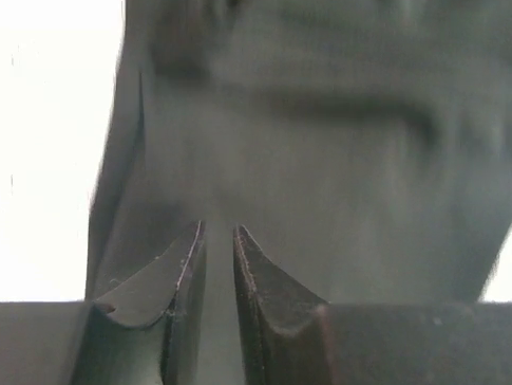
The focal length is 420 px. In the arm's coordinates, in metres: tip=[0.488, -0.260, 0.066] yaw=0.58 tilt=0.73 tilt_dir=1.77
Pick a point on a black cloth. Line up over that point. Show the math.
Black cloth: pixel (326, 83)
Going straight down, the gripper lands at: (198, 212)
Error right in the picture ≈ 0.056 m
Error up in the picture ≈ 0.053 m
Picture right, in the arm's axes = (cos(yaw), sin(yaw)) = (cos(0.58), sin(0.58)) = (0.836, 0.548)
Picture up, in the arm's axes = (-sin(yaw), cos(yaw)) = (-0.548, 0.836)
Move = error right * picture right + error up * picture up = 0.056 * (0.836, 0.548) + 0.053 * (-0.548, 0.836) = (0.018, 0.075) m
Target = tip + move = (0.488, -0.260) + (0.018, 0.075) = (0.506, -0.185) m
Length of the move = sqrt(0.018^2 + 0.075^2) = 0.077 m
Lined up before moving (within 0.02 m)? 0.077 >= 0.02, so no
